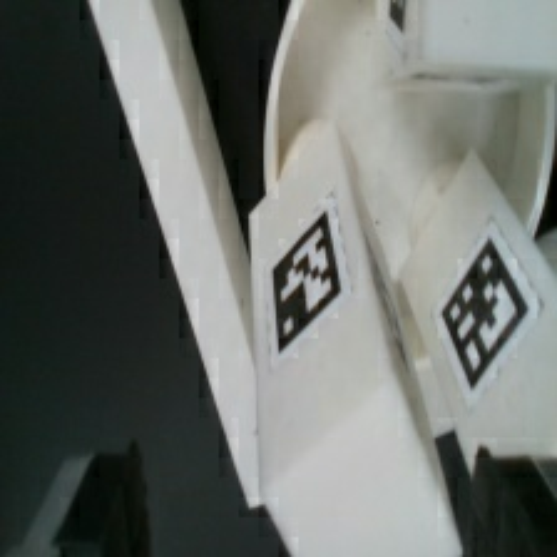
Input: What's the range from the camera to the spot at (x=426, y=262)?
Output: approximately 14.3 cm
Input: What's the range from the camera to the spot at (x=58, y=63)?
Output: approximately 17.1 cm
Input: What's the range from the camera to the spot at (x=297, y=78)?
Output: approximately 15.3 cm
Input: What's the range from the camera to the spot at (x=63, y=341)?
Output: approximately 20.8 cm
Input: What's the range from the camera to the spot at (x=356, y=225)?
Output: approximately 10.6 cm
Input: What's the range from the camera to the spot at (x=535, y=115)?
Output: approximately 14.2 cm
